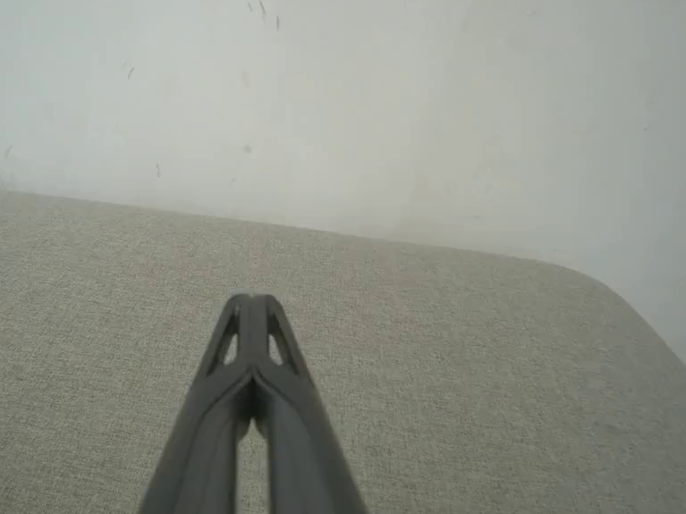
Estimate the camera's range to the surface at (451, 421).
0.300 m.
Estimate the camera's range to the surface at (457, 155).
0.581 m.
Estimate the camera's range to the surface at (307, 195).
0.608 m.
Estimate the camera's range to the surface at (273, 214).
0.623 m.
Estimate the camera's range to the surface at (597, 403).
0.355 m.
Estimate the camera's range to the surface at (480, 484).
0.269 m.
How far does the camera sit from the surface at (332, 206)?
0.619 m.
How far apart are the surface at (457, 155) and the surface at (480, 484) in real space, point to point?
0.408 m.
